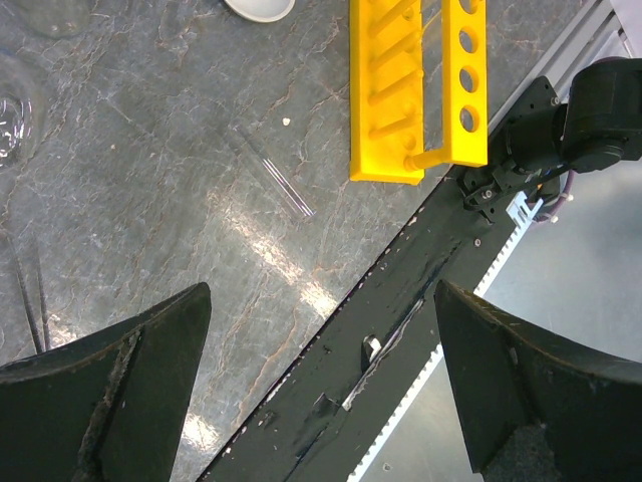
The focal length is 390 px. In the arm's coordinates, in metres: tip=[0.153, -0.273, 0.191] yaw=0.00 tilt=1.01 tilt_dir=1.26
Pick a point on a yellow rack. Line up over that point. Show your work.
Yellow rack: pixel (386, 67)
Spot straight below the gripper: (225, 277)
Error right in the image: about 0.142 m
Error up in the image: about 0.193 m
Image right, in the arm's axes = (cos(yaw), sin(yaw)) = (cos(0.00), sin(0.00)) = (1.000, 0.000)
Image up, in the arm's axes = (-sin(yaw), cos(yaw)) = (0.000, 1.000)
Move = error right * image right + error up * image up = 0.142 * (1.000, 0.000) + 0.193 * (0.000, 1.000) = (0.142, 0.193) m
New position = tip + move = (0.153, -0.273) + (0.142, 0.193) = (0.295, -0.080) m
Distance to move = sqrt(0.142^2 + 0.193^2) = 0.240 m
Lined up to begin with (within 0.02 m)? 0.240 >= 0.02, so no
